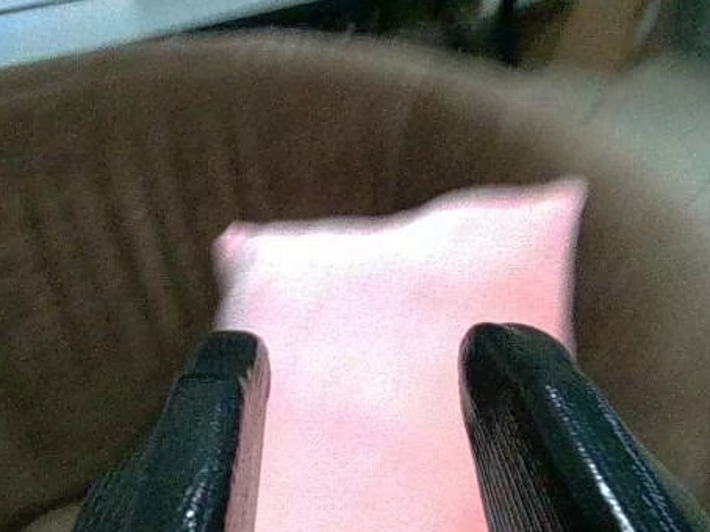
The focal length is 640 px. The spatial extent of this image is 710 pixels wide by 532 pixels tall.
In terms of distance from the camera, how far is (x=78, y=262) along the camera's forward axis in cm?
51.4

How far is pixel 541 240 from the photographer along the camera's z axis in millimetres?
425

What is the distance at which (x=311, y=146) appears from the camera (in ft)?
1.753

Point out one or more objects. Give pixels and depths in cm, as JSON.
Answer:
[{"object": "pillow", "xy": [402, 315], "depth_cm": 41.3}]

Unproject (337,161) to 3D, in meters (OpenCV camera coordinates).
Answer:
(-0.016, -0.085, 0.532)

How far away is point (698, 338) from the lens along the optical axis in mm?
418

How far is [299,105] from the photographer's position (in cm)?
53.8

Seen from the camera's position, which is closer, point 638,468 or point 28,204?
point 638,468

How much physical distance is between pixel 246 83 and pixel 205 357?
19.44 inches

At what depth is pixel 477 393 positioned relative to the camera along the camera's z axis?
9.4 cm

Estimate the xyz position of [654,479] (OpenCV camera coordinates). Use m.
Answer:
(0.029, 0.021, 0.062)

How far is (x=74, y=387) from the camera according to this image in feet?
1.736

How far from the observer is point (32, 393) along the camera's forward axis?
1.698 ft

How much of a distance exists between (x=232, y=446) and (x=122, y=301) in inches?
19.59

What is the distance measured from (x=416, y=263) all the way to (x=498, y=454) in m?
0.346

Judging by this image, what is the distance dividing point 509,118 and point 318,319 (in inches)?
8.86

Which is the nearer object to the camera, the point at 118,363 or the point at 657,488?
the point at 657,488

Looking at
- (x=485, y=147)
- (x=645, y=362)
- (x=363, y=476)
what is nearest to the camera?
(x=363, y=476)
